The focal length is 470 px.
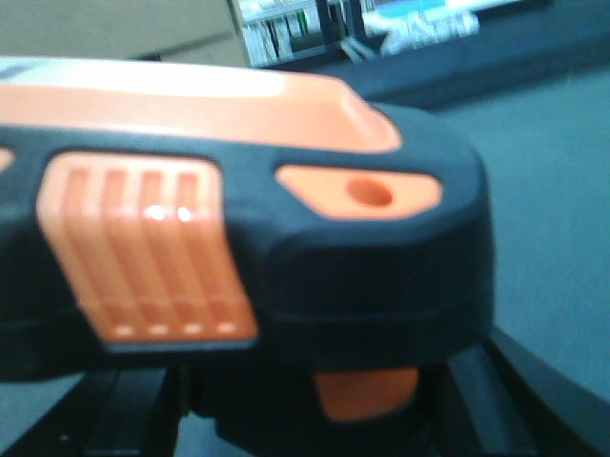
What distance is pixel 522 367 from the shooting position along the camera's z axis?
0.08 m

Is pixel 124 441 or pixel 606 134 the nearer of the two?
pixel 124 441

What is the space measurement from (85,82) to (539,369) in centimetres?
8.3

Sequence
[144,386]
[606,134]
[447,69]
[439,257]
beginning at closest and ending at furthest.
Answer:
[439,257]
[144,386]
[606,134]
[447,69]

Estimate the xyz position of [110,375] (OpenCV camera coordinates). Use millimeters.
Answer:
(-34, 28, 82)

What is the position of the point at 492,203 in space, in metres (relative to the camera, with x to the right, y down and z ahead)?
(0.168, -0.008, 0.422)

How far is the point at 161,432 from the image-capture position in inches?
3.13

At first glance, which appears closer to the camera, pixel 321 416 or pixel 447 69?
pixel 321 416

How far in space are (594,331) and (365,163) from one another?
26.4 centimetres

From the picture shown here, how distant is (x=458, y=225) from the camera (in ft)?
0.18

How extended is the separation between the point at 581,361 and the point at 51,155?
0.28m

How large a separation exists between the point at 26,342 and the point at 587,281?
324 mm

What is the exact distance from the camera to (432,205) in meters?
0.06

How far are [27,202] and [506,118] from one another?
62.4 cm

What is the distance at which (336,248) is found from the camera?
52mm

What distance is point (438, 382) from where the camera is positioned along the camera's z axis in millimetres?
87

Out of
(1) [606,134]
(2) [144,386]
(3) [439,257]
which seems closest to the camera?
(3) [439,257]

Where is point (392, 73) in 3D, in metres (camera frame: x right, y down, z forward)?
(0.130, -0.204, 0.699)

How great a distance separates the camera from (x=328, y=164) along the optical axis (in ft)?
0.20

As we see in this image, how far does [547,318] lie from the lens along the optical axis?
28.2 centimetres

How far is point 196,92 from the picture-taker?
0.07 meters

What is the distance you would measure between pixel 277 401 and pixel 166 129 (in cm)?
5.8

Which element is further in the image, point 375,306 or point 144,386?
point 144,386
